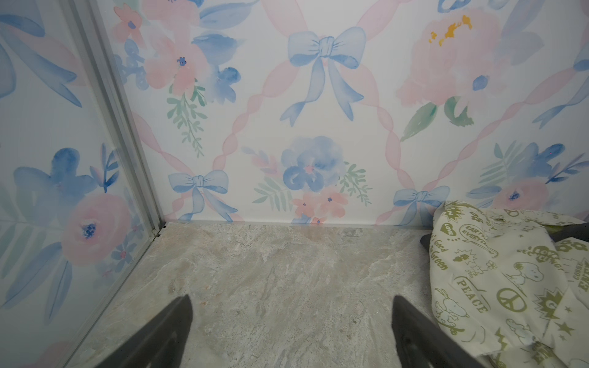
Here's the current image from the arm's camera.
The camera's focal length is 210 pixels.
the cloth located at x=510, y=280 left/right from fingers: Right: 36.0 centimetres.
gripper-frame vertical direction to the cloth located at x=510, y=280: Down.
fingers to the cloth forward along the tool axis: 17.0 centimetres.
